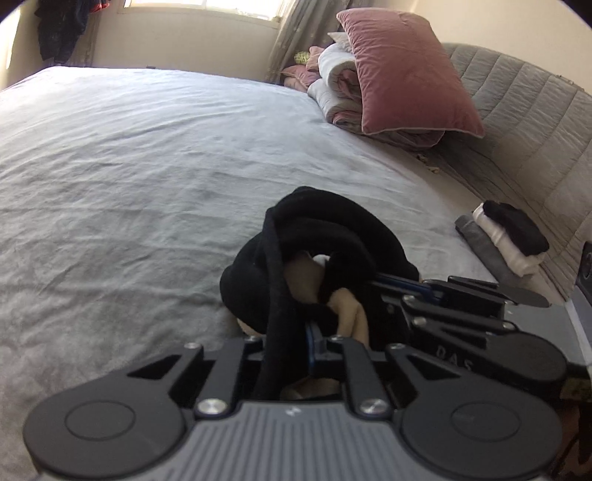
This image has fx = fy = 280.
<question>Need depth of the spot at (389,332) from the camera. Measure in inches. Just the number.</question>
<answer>6.0</answer>
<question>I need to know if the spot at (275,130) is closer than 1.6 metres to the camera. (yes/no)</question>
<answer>Yes.</answer>
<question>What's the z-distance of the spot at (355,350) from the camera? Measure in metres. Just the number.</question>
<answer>0.095</answer>
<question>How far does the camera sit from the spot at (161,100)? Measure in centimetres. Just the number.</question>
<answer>60.1</answer>
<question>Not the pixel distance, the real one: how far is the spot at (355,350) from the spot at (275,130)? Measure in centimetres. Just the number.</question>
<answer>63.7</answer>
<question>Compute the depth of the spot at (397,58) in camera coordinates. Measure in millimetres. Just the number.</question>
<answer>653</answer>
